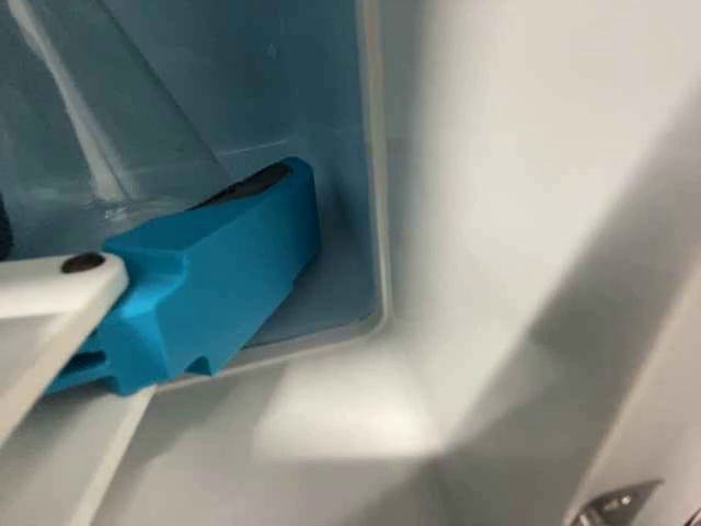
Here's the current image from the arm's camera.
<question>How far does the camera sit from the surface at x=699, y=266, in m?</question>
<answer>0.039 m</answer>
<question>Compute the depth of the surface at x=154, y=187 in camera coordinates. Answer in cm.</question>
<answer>17.6 cm</answer>
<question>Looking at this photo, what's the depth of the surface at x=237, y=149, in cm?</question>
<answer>17.9 cm</answer>
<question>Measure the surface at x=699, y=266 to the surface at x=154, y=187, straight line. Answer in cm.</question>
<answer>17.1 cm</answer>
